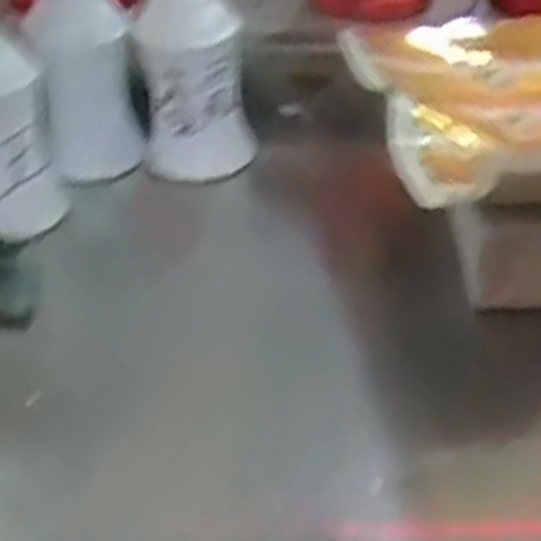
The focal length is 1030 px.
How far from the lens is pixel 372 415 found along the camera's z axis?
16.77 inches

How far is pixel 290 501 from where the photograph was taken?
1.286 feet

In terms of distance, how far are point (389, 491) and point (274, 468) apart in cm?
4.6

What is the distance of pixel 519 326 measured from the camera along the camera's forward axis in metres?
0.466

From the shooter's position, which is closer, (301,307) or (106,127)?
(301,307)

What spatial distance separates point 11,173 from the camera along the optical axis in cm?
53.3

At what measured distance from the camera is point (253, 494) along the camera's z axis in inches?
15.54

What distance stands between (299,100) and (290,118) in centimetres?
1.5

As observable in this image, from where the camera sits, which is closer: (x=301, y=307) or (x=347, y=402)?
(x=347, y=402)

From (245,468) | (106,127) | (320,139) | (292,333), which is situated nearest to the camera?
(245,468)

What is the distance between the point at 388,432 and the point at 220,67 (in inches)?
9.76

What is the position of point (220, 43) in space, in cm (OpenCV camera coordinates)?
(-2.7, -12.4, 56.8)

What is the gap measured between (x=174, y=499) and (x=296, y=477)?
0.152ft

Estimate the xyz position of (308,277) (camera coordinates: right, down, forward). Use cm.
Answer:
(1.9, 0.3, 51.9)

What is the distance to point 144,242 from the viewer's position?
54.9 cm

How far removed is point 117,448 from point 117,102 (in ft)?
0.781

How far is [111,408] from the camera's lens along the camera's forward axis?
1.483 ft

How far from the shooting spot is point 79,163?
58.9 cm

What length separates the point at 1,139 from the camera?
1.732ft

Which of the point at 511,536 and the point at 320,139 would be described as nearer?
the point at 511,536

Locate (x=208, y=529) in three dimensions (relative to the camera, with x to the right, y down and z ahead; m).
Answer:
(-0.022, 0.094, 0.383)

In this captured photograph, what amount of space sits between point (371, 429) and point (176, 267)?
15.8 centimetres

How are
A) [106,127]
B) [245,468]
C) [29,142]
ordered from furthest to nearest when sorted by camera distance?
1. [106,127]
2. [29,142]
3. [245,468]
